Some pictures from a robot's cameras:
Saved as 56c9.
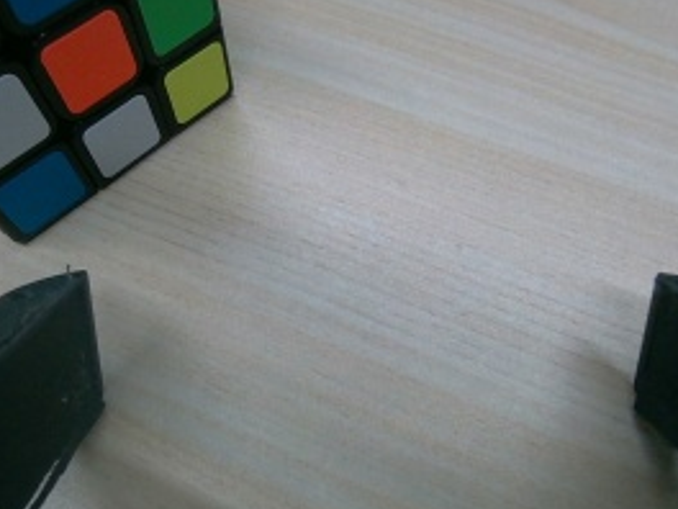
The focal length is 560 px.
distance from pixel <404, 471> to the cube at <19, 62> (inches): 3.4
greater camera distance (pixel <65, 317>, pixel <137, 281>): pixel <137, 281>
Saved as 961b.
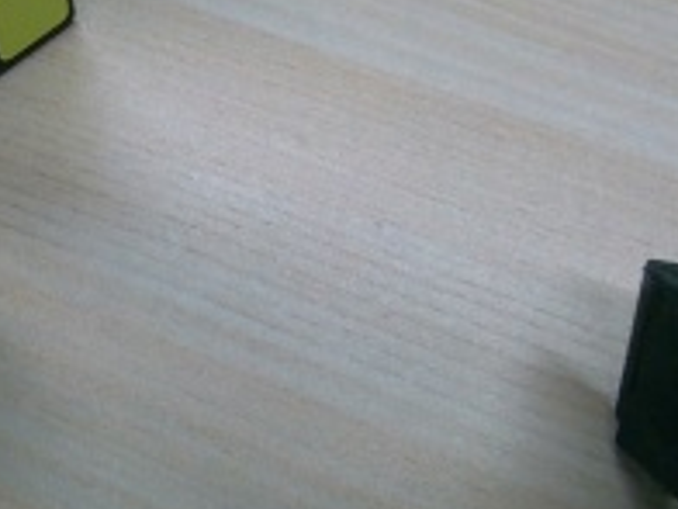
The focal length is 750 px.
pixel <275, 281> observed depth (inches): 4.2
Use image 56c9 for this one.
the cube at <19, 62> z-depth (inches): 3.2
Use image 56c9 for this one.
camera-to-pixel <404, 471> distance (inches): 3.6
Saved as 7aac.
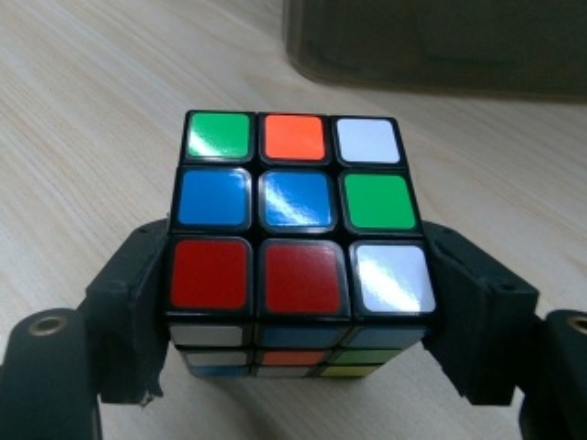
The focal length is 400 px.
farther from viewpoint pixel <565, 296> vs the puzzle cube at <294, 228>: pixel <565, 296>
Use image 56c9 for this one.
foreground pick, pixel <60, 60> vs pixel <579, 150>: pixel <60, 60>
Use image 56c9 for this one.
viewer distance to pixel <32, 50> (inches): 3.2
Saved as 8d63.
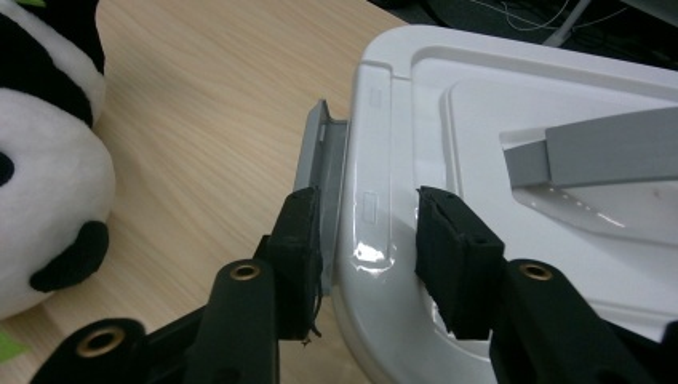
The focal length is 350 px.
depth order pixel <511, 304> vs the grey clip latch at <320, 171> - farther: grey clip latch at <320, 171>
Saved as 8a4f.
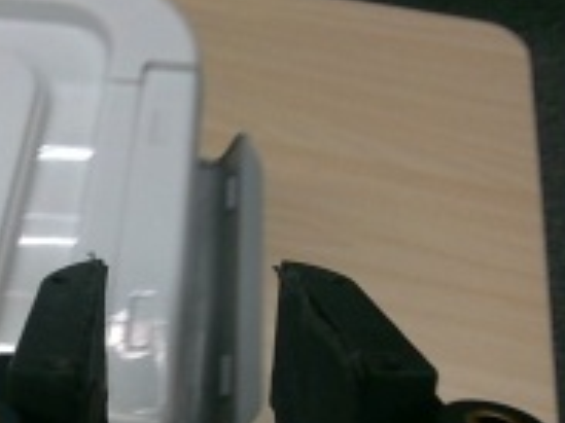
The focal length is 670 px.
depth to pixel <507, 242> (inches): 13.1
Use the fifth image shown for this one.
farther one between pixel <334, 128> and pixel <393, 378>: pixel <334, 128>
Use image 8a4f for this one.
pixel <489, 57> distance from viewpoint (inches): 16.1
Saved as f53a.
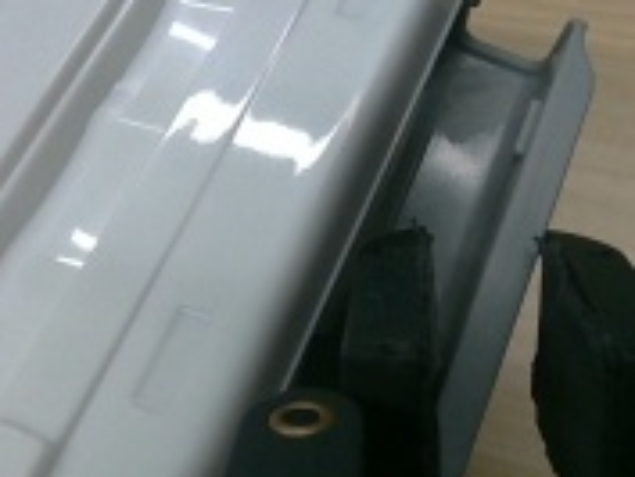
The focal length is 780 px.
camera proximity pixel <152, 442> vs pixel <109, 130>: pixel <152, 442>
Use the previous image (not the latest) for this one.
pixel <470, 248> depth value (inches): 12.9
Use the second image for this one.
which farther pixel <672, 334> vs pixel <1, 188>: pixel <1, 188>
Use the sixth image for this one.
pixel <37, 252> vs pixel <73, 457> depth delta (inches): 0.9
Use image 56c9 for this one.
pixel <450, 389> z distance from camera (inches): 3.8
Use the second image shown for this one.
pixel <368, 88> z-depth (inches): 4.9
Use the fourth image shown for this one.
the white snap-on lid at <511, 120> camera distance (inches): 7.0
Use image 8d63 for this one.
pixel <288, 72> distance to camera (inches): 13.5
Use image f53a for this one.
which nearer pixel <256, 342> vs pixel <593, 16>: pixel <256, 342>
